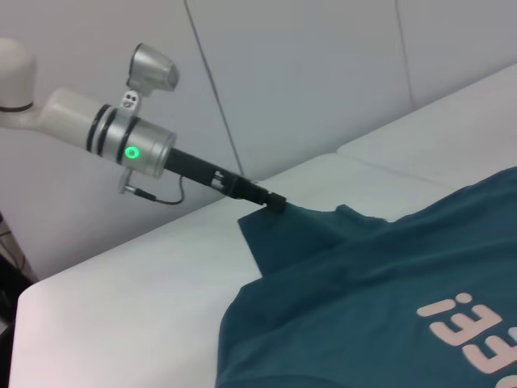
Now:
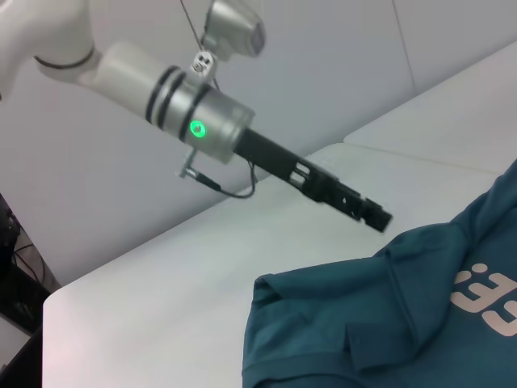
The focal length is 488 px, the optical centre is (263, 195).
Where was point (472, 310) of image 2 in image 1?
[454, 341]
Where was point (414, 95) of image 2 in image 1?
[411, 110]
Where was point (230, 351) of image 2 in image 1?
[204, 364]
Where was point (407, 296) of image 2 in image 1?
[389, 320]
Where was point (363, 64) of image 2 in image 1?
[361, 75]
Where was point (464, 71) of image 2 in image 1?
[462, 89]
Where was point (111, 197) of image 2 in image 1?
[96, 192]
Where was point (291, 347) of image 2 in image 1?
[266, 366]
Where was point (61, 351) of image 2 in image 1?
[31, 349]
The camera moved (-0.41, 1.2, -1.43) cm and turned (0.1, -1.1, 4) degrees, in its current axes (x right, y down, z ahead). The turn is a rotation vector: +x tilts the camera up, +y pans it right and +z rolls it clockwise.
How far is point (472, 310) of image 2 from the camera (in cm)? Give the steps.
In image 1: (454, 341)
Lens distortion: small
Corrected for the turn = (454, 341) rotated by (-0.1, 1.1, -4) degrees = (475, 329)
Parallax in y = 329 − 310 = 19 px
Pixels from centre = 329 − 195 = 134 px
Depth = (focal length × move down − pixels from centre × move ahead) / parallax = (488 × 1.2 − 134 × (-1.43)) / 19 = (585.6 − (-191.62)) / 19 = 777.22 / 19 = 40.9 cm
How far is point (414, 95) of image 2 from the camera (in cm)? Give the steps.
In image 1: (411, 110)
Lens distortion: small
Corrected for the turn = (411, 110) rotated by (-0.1, 1.1, -4) degrees = (415, 100)
Parallax in y = 100 − 95 = 5 px, too small to triangulate
Depth by eye ≈ 101.5 cm
